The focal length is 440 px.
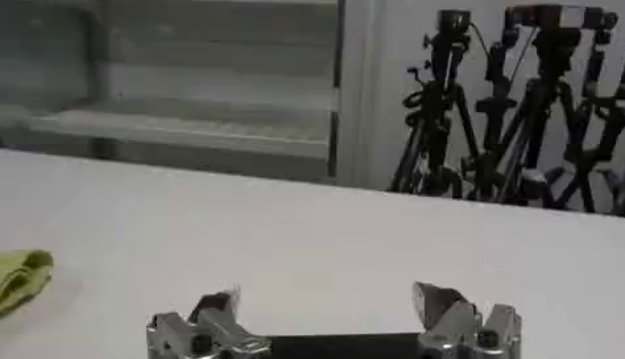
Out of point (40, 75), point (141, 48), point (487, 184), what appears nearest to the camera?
point (487, 184)

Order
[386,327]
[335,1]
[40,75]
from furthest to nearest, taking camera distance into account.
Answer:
[40,75] > [335,1] > [386,327]

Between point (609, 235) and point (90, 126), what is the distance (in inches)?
48.78

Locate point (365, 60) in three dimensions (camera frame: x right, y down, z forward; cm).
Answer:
(18.0, -39.7, 148.7)

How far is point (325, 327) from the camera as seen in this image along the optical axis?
13.76 inches

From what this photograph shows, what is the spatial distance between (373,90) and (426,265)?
1.14 metres

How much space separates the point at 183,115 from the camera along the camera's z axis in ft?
4.43

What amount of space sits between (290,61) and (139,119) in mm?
499

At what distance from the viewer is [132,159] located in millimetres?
1623

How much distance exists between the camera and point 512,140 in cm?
118.4

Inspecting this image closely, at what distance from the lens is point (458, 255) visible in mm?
472

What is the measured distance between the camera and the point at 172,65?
59.68 inches

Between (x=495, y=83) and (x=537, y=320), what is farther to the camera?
(x=495, y=83)

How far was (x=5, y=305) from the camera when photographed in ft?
1.15

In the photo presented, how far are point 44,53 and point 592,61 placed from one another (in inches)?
61.63

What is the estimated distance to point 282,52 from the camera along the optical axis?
1.42 m

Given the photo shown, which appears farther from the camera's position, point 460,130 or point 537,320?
point 460,130

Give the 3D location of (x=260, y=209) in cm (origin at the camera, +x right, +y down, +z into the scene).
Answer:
(-6.8, 3.9, 57.2)

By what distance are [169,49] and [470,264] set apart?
134.0 cm

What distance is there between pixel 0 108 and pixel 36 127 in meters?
0.10

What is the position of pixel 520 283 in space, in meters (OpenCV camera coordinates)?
(0.206, 0.103, 0.423)

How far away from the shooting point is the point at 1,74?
1.21 m

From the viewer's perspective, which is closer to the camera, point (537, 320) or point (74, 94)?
point (537, 320)
